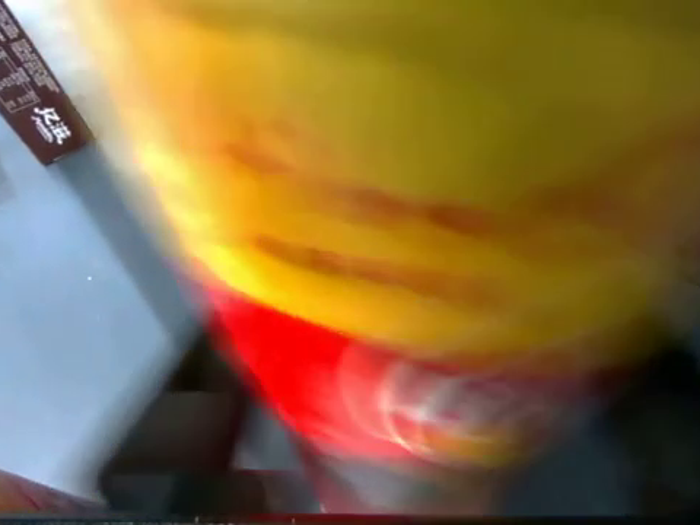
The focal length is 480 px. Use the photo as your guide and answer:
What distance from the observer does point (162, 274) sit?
31.9 centimetres

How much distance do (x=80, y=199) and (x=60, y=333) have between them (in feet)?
0.432

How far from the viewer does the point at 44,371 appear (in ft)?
0.933

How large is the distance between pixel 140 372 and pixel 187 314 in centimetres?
4.1

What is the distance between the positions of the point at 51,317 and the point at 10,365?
3.4cm

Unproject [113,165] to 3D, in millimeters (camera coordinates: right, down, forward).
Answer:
(-191, -79, 402)

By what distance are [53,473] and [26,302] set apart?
129 millimetres

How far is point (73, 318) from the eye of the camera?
1.010 ft

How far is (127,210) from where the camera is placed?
14.53 inches

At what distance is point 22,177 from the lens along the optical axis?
0.415 m

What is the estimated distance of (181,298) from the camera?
0.302 meters

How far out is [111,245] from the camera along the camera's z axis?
1.138ft

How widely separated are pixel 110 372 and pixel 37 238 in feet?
0.505

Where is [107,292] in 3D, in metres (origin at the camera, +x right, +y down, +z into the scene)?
(-0.154, 0.019, 0.318)

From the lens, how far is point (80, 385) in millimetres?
274

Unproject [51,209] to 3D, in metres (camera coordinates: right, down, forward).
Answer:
(-0.229, -0.041, 0.386)

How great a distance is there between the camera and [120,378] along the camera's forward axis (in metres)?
0.271

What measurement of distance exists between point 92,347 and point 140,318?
0.030 m
